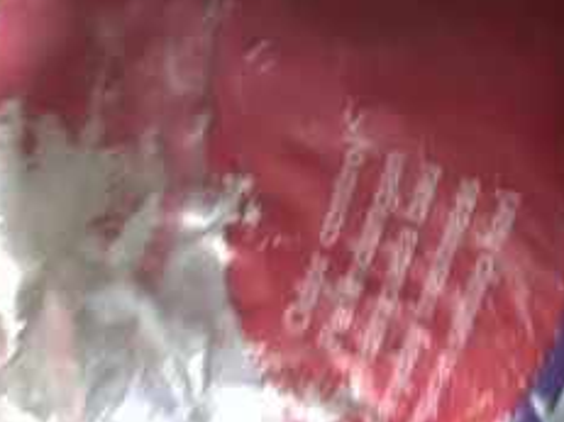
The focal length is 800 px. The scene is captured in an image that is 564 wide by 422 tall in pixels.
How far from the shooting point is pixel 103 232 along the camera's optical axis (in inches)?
3.82

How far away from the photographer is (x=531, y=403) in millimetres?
87

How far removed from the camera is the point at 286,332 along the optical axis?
9.1cm

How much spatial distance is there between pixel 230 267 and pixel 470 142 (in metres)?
0.030

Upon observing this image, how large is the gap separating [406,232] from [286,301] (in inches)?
0.63

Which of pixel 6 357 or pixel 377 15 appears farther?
pixel 6 357

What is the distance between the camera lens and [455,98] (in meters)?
0.079

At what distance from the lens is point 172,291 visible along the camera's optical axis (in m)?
0.095

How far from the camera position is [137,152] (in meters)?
0.092

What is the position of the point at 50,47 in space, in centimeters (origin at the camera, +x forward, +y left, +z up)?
(9.4, 2.8, 2.0)

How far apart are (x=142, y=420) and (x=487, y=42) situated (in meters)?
0.063

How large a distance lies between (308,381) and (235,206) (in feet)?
0.071

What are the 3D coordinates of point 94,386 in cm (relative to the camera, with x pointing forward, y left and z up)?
(10.4, 2.4, -2.3)

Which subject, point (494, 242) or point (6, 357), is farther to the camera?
point (6, 357)

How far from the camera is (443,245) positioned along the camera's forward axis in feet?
0.273

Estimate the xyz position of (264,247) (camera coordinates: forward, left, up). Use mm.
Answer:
(89, 2, -4)

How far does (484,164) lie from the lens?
3.14 inches

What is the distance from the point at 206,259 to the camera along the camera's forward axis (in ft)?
0.303
